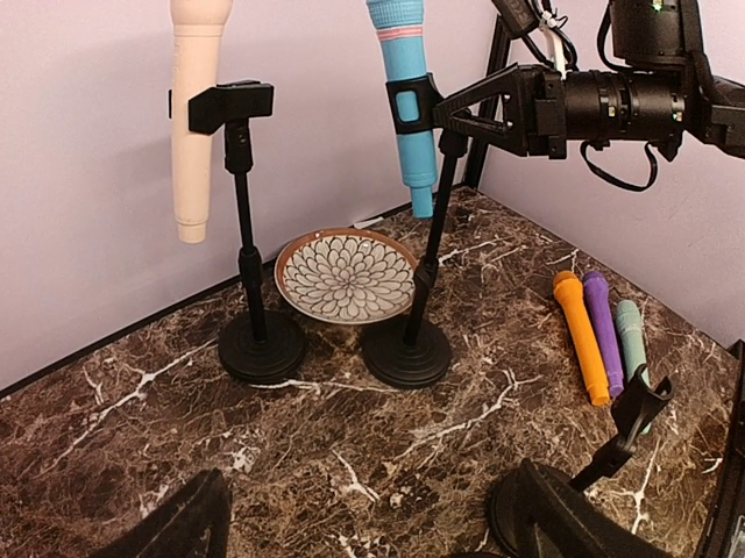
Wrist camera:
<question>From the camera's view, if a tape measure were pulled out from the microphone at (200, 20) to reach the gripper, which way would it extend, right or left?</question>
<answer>right</answer>
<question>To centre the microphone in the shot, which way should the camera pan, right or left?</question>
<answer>left</answer>
